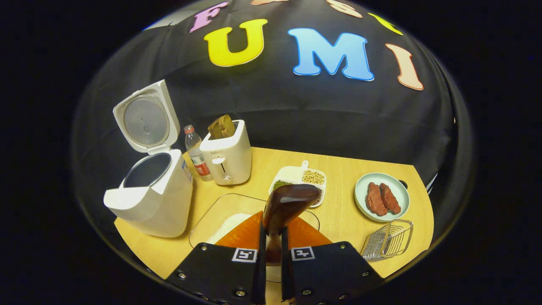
**For this image, determine the depth of the toaster near [225, 155]. Use m.**
Roughly 0.349 m from the viewpoint.

**quick check: the point at [380, 145] or the wooden spoon near [288, 205] closer to cam?**
Should be the wooden spoon near [288, 205].

**The point at [344, 109] is how far from the wooden spoon near [288, 205], in m?**
They're about 0.576 m apart.

**Find the distance between the point at [247, 245] and the camera. Use m.**
The camera is 0.074 m from the point at [247, 245].

**Which is further into the scene, the point at [184, 197] or the point at [344, 109]?**
I'd go with the point at [344, 109].

